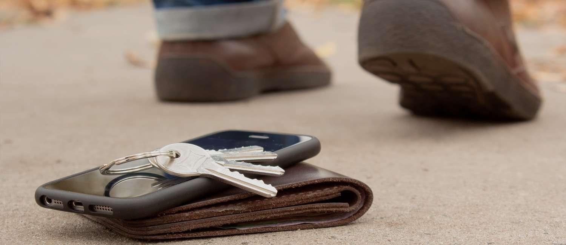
Estimate how far from the lens the silver key seen at <207, 168> is. I need it in centimeters.
Answer: 33.0
What size is the key ring along its longest edge, in centimeters?
Answer: 3.0
Give me the range from the camera to the black phone case. I need it in centimeters.
Answer: 32.2
